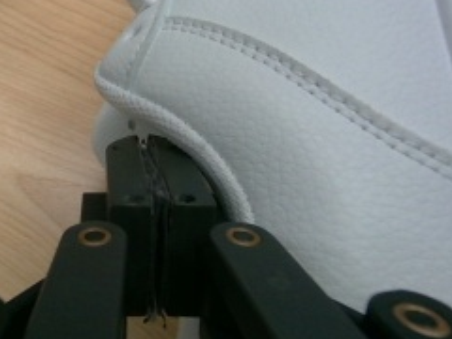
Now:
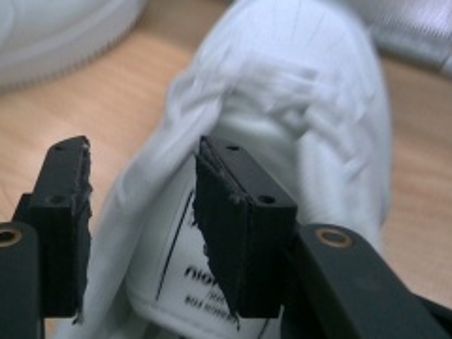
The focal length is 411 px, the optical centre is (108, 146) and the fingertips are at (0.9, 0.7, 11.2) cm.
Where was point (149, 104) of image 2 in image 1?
[87, 16]
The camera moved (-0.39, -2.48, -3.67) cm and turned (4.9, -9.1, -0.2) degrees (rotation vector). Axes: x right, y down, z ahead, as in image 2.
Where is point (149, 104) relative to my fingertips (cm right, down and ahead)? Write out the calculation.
In image 1: (87, 16)
Lens distortion: small
Without the rotation = (87, 16) rotated by (-4.9, 9.1, 0.2) degrees = (153, 53)
Disparity in y = 53 - 104 = -51 px
Pixels from centre = 53 - 146 = -93 px
Depth = (focal length × move down - pixels from centre × move ahead) / disparity = (411 × (-2.48) - (-93) × (-3.67)) / (-51) = (-1019.28 - 341.31) / (-51) = -1360.59 / (-51) = 26.7 cm
Right of the camera = (x - centre x) × depth / focal length = (149 - 108) × 26.7 / 411 = 2.7 cm
Down from the camera = (y - centre y) × depth / focal length = (104 - 146) × 26.7 / 411 = -2.7 cm
From the fingertips = (right, down, depth) - fingertips = (2.7, -2.7, 26.7) - (0.9, 0.7, 11.2) = (1.8, -3.4, 15.5) cm
Would the fingertips close on that exact spot? no
